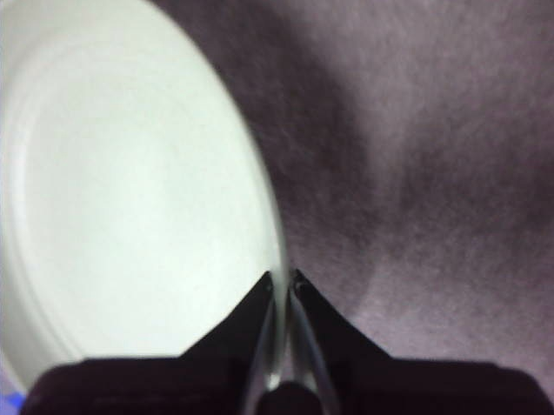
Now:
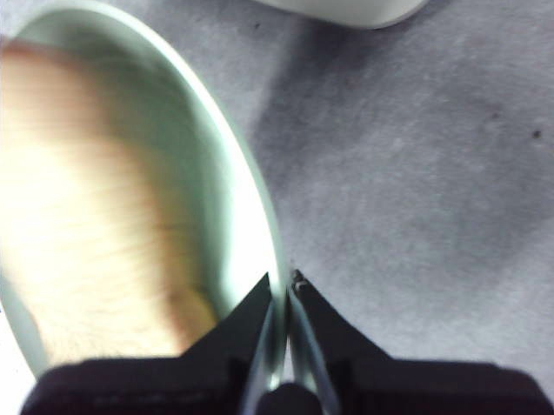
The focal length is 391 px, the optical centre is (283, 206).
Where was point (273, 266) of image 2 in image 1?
moved
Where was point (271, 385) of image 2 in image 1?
moved
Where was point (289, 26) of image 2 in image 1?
out of view
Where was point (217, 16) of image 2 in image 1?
out of view
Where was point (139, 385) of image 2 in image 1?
on the gripper
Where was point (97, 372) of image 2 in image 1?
on the gripper
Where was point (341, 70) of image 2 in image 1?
out of view
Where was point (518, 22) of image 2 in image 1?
out of view
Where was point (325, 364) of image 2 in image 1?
on the gripper
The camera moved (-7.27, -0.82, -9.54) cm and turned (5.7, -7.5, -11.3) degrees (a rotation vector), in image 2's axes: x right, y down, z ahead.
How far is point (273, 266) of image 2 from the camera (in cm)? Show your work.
In image 1: it moved, so can't triangulate
Depth ≈ 11.8 cm
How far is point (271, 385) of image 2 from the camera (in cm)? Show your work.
In image 1: it moved, so can't triangulate
Depth ≈ 11.4 cm
